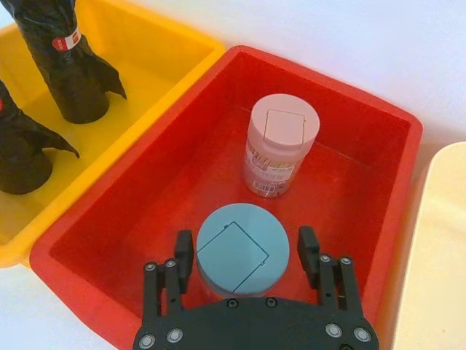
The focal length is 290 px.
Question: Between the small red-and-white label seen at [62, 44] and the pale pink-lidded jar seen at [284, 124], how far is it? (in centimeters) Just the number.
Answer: 18.1

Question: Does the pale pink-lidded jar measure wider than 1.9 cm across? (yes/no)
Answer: Yes.

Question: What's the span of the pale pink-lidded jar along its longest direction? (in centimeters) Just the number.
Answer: 8.7

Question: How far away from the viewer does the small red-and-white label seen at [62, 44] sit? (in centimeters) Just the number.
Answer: 21.8

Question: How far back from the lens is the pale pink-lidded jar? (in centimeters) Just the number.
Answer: 20.2

